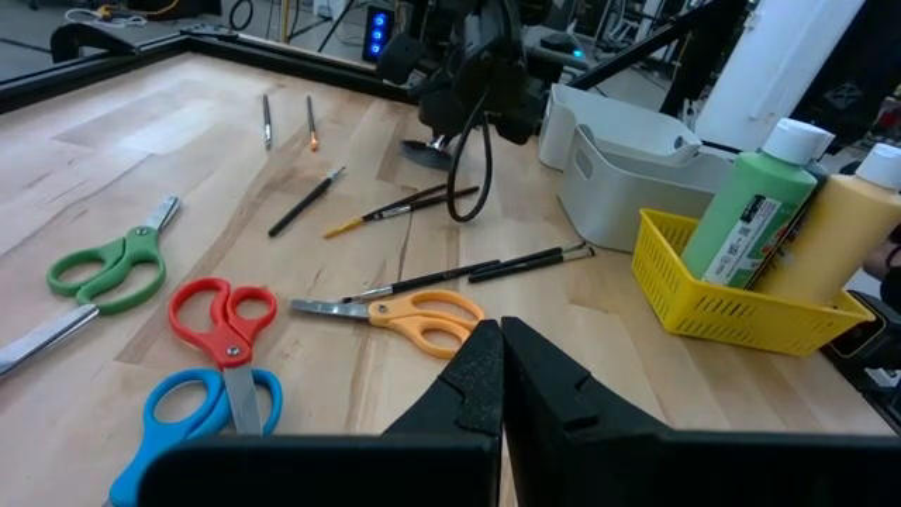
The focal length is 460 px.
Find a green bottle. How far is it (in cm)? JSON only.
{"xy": [767, 185], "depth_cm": 29.5}
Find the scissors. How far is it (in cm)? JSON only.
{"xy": [396, 314], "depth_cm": 29.1}
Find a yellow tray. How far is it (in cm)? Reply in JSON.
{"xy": [749, 318], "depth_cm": 33.3}
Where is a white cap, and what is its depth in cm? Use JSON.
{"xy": [880, 168], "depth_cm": 29.5}
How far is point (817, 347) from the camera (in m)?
0.349
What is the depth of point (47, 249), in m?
0.275
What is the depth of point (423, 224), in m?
0.405
